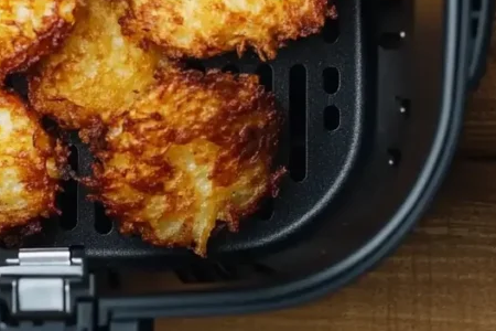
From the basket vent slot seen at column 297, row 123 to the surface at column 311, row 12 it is 52 mm.
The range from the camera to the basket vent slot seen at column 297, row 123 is 647 mm.
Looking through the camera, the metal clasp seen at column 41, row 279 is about 556 mm away.
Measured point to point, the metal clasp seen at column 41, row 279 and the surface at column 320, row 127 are 146 mm apart.
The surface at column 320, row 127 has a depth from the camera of 645 mm.
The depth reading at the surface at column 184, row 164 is 625 mm.
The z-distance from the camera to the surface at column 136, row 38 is 637 mm.
